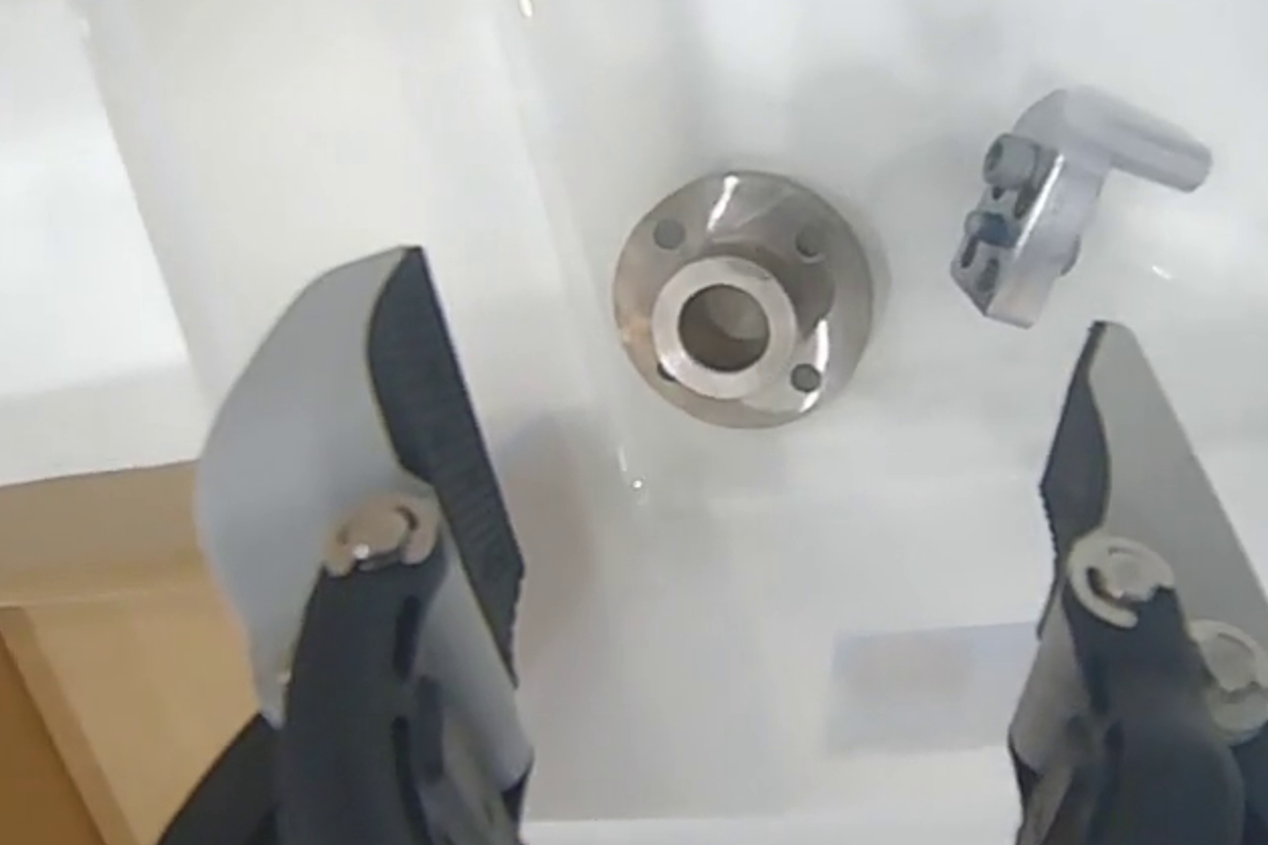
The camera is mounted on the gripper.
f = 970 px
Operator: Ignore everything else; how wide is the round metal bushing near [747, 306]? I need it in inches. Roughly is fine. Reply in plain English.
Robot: About 2in across.
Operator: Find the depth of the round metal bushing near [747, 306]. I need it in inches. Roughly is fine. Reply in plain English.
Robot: Looks like 8in.
